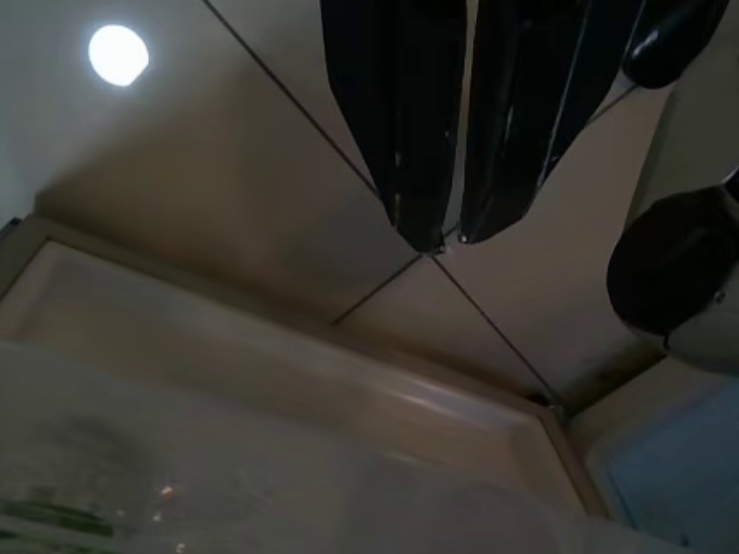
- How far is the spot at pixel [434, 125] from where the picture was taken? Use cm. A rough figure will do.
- 8 cm, roughly.
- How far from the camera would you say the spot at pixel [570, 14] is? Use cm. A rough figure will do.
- That's 7 cm.
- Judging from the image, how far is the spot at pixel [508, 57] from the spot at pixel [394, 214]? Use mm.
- Approximately 26 mm.
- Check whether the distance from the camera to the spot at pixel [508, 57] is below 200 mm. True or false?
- true
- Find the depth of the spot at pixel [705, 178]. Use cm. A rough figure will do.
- About 42 cm from the camera.
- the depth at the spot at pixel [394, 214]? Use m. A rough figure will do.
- The spot at pixel [394, 214] sits about 0.09 m away.
